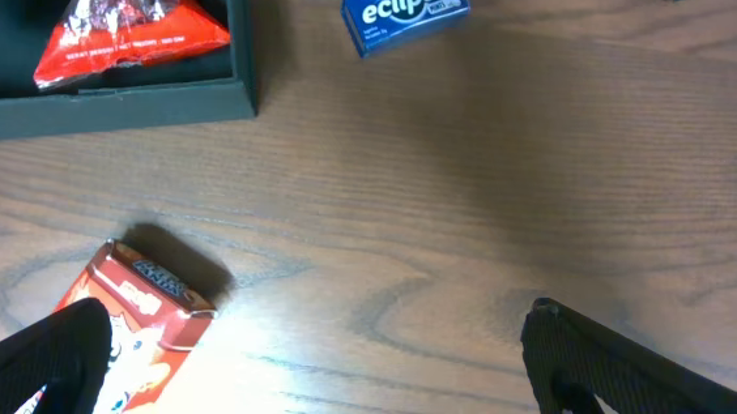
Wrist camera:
How should the gripper move laterally to back off from the red snack bag at pixel (128,26): to the right or to the left?
right
Taking the red snack bag at pixel (128,26) as the fixed target, in which direction, right or left, must the blue packet travel within the frame?
left
